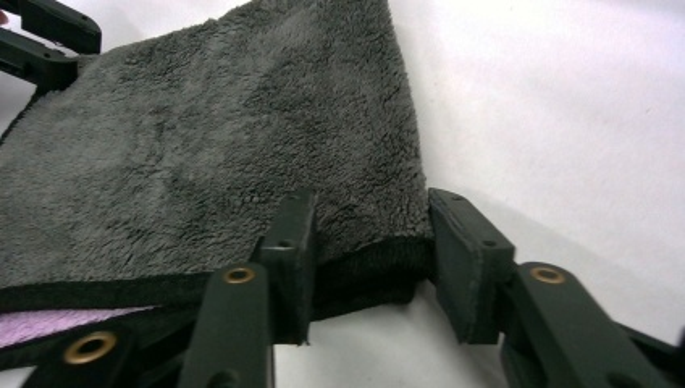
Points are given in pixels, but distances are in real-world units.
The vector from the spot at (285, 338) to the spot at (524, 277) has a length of 0.049 meters.
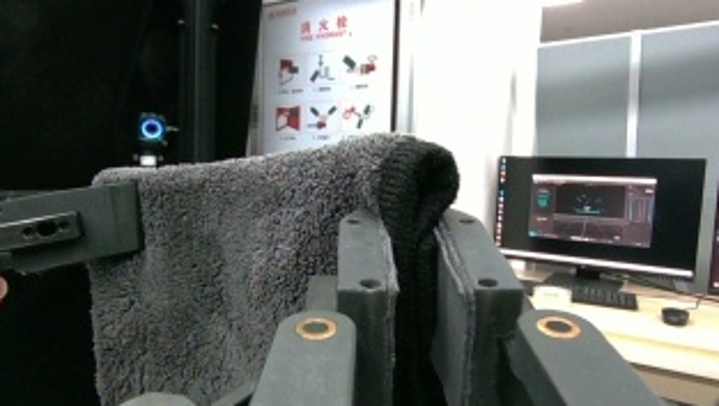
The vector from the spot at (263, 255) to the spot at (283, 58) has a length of 1.657 meters.
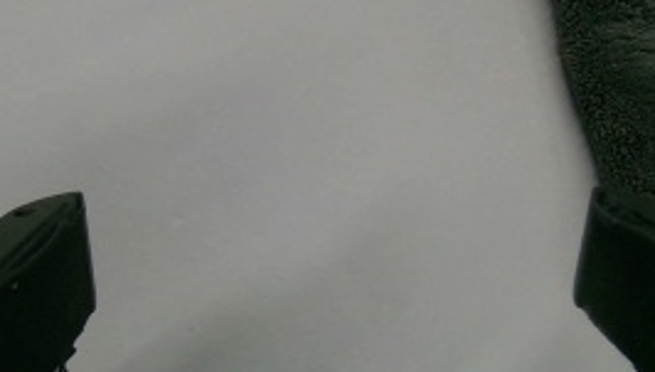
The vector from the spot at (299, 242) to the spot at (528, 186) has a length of 0.079 meters.
